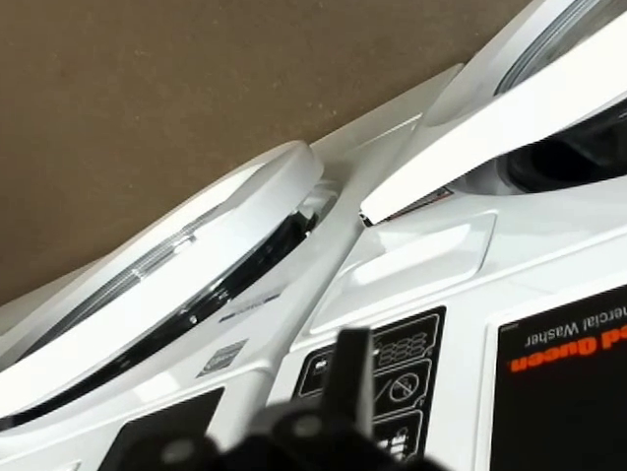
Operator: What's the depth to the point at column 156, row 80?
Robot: ~1.522 m.
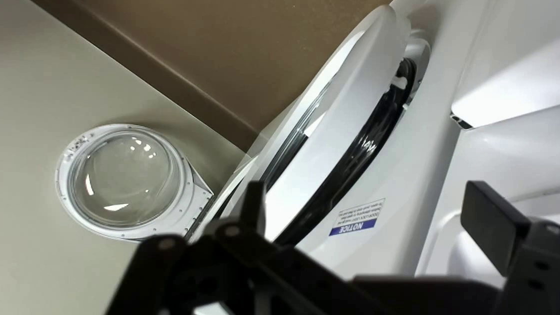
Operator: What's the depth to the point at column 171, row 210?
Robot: ~1.559 m.
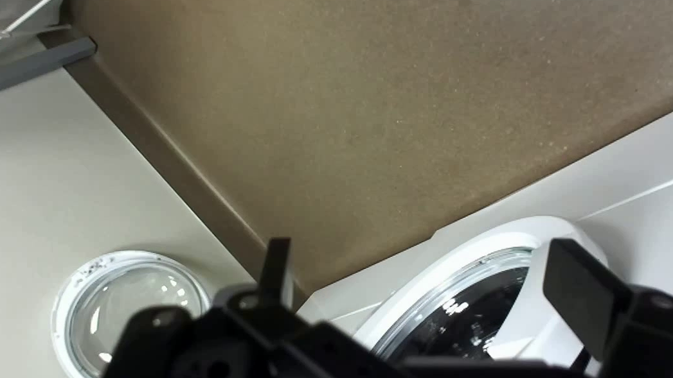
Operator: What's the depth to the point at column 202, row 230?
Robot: ~1.832 m.
